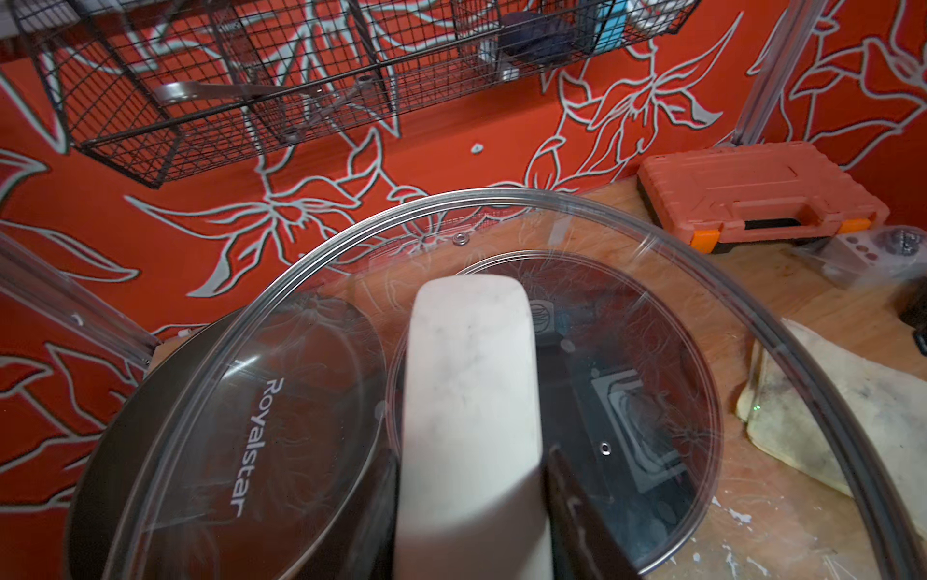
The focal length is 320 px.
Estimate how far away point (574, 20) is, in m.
0.329
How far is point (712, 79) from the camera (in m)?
0.590
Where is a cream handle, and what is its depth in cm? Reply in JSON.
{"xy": [471, 362], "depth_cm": 9.5}
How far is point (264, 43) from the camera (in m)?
0.358
